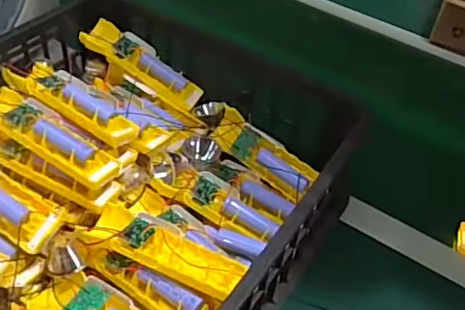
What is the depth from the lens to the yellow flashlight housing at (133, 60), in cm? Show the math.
Opposite edges: (82, 32), (195, 106)
Physical span across the line of sight ≈ 16.8 cm
Span in the image = √((195 − 82)² + (106 − 32)²) = 135 px
Focal length ≈ 560 px
Distance from the camera = focal length × physical span ÷ span in the image = 560 × 16.8 ÷ 135 = 69.7 cm
